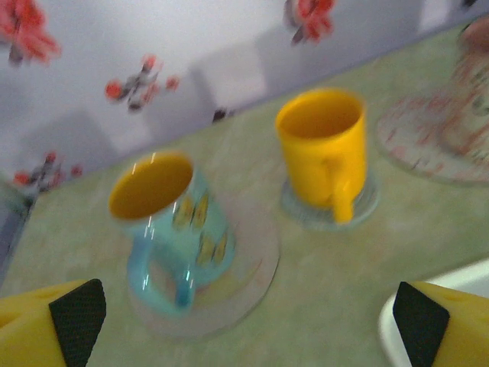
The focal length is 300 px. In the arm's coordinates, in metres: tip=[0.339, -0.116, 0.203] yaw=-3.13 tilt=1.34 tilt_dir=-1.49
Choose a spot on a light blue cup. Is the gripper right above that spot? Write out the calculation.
Light blue cup: pixel (179, 231)
Going straight down, the gripper lands: below the picture
Offset right in the picture ≈ -0.083 m
Offset up in the picture ≈ 0.099 m
Picture right, in the arm's axes = (cos(yaw), sin(yaw)) = (cos(-3.13), sin(-3.13)) = (-1.000, -0.012)
Picture up, in the arm's axes = (-sin(yaw), cos(yaw)) = (0.012, -1.000)
Move = offset right * picture right + offset up * picture up = -0.083 * (-1.000, -0.012) + 0.099 * (0.012, -1.000) = (0.084, -0.098) m
New position = tip + move = (0.339, -0.116) + (0.084, -0.098) = (0.423, -0.214) m
Distance to move = sqrt(0.084^2 + (-0.098)^2) = 0.129 m
Lined up (within 0.02 m)? 0.129 >= 0.02, so no
